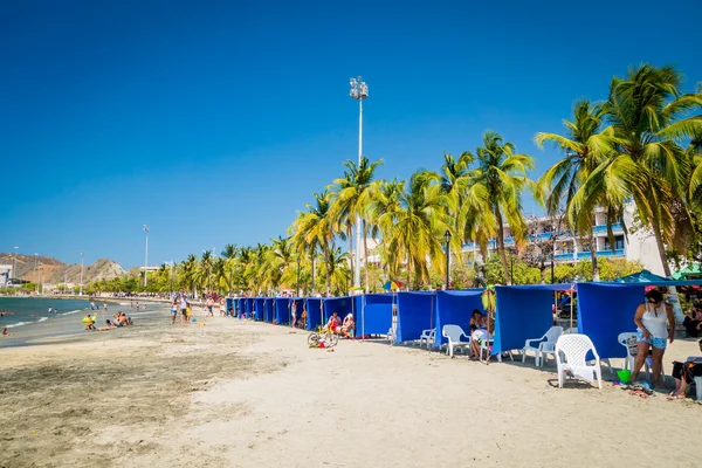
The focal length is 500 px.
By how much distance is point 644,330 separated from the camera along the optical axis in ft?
31.3

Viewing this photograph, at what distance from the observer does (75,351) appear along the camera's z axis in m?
19.1

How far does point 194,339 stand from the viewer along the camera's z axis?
23672mm

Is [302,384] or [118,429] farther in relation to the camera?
[302,384]

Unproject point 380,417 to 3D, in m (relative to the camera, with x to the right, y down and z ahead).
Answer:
(0.46, 2.84, 7.71)

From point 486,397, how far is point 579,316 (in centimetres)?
363

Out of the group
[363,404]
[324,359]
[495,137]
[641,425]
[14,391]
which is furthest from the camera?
[495,137]

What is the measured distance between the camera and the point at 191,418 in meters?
7.71

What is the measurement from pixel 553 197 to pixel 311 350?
12.4 m

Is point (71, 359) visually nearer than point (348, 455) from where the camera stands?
No

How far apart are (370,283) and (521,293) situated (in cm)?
5127

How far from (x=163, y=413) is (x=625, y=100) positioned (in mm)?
16933

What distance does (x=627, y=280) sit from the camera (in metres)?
14.7

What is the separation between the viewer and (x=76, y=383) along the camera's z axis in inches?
450

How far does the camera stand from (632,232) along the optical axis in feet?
80.1

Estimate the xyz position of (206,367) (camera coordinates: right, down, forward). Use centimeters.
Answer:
(-391, 363, 1349)

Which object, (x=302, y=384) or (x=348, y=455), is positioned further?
(x=302, y=384)

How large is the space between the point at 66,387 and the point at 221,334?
16551 mm

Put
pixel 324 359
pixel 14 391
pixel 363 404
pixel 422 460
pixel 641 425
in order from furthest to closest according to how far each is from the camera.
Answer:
pixel 324 359
pixel 14 391
pixel 363 404
pixel 641 425
pixel 422 460

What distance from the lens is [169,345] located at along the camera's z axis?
2073 centimetres

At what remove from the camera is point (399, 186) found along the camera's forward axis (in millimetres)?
29656

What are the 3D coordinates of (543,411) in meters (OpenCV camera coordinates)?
(3.07, 2.83, 7.95)

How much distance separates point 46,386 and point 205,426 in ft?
19.8
